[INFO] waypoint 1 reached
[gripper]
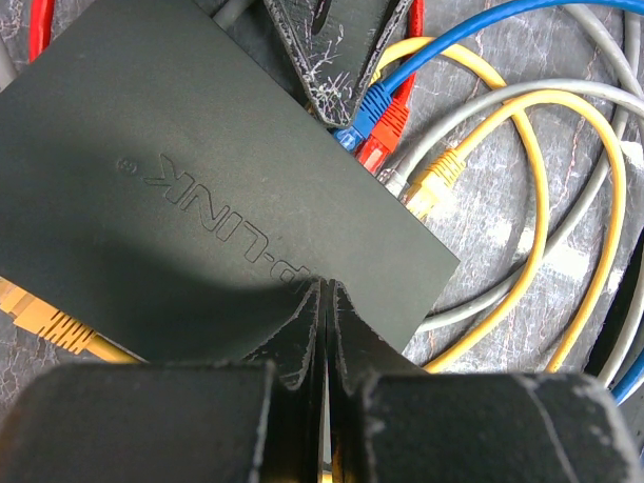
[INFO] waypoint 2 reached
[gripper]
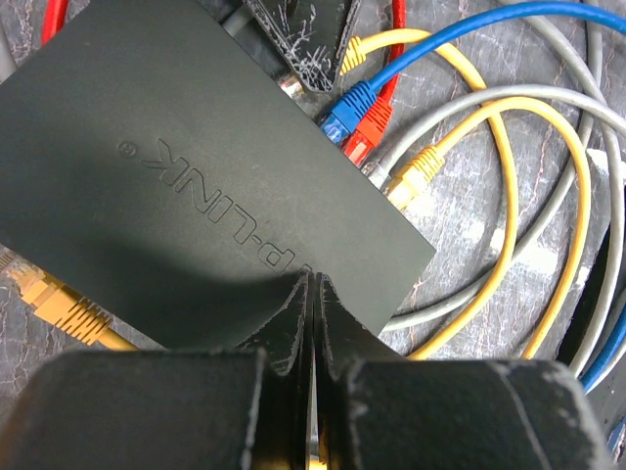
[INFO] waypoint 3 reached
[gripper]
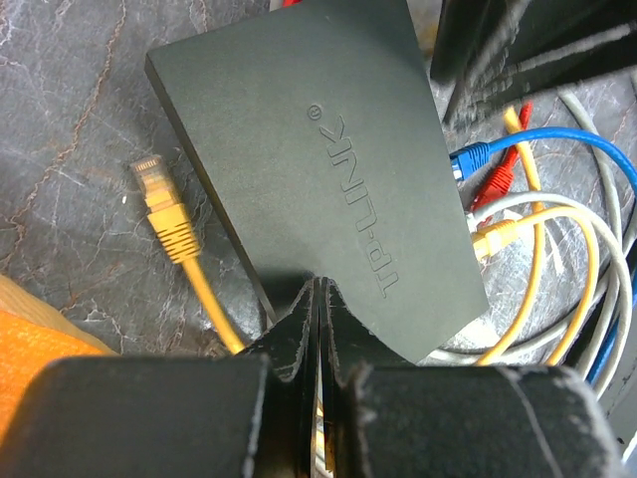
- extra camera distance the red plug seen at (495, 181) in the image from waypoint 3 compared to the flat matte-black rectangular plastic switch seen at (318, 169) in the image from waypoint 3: 0.072m
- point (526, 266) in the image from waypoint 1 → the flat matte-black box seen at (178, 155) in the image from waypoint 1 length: 0.172m
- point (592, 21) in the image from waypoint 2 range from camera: 0.195m
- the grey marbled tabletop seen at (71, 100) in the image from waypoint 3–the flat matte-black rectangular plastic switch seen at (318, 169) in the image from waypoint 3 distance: 0.098m
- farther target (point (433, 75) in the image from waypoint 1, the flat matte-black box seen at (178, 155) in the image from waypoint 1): point (433, 75) in the image from waypoint 1
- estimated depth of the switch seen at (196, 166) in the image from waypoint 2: 0.132m
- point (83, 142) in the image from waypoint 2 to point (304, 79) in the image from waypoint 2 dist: 0.083m
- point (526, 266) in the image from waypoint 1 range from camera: 0.207m
